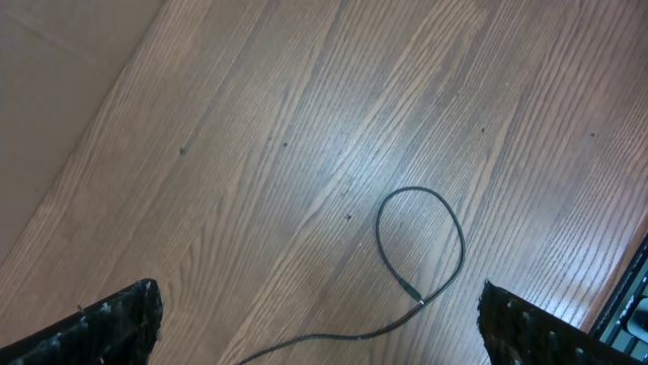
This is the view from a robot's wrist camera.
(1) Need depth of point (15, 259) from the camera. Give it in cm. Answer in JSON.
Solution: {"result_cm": 51.5}
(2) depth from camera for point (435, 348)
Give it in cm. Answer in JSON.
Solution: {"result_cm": 41.4}
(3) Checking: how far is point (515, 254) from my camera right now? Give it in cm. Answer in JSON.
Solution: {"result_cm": 41.1}
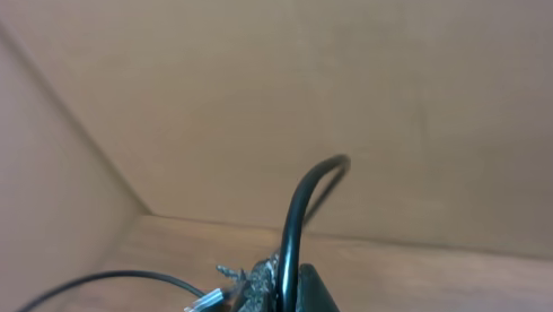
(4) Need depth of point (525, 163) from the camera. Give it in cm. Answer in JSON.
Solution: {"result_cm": 47.4}
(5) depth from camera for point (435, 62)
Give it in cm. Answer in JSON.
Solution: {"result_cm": 43.5}
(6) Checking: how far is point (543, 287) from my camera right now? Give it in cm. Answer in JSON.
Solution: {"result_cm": 53.2}
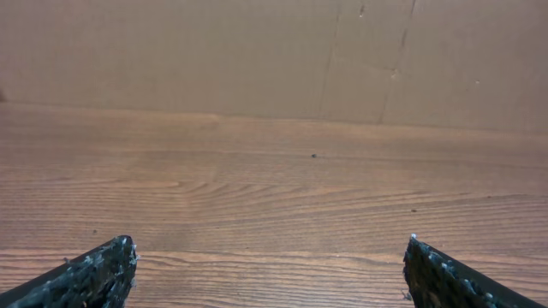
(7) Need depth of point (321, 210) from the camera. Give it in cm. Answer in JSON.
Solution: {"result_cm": 36.8}
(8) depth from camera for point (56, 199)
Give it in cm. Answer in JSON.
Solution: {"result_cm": 34.2}
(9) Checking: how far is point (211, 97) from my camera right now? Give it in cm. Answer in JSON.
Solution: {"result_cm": 59.9}
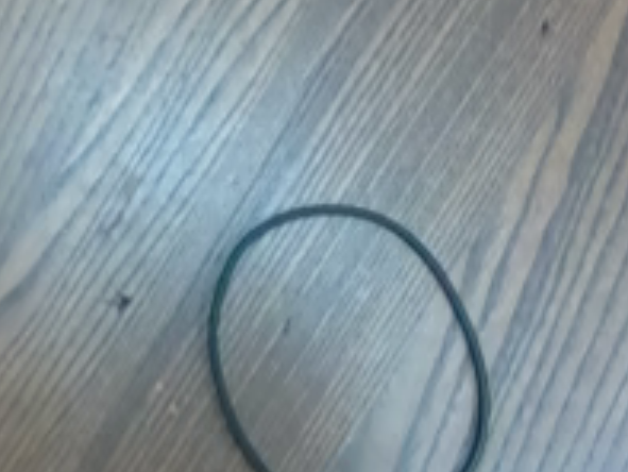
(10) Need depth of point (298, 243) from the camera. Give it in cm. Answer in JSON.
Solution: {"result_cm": 45.1}
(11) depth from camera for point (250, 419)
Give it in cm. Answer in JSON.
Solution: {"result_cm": 44.4}
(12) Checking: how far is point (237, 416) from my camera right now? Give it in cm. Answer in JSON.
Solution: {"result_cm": 44.3}
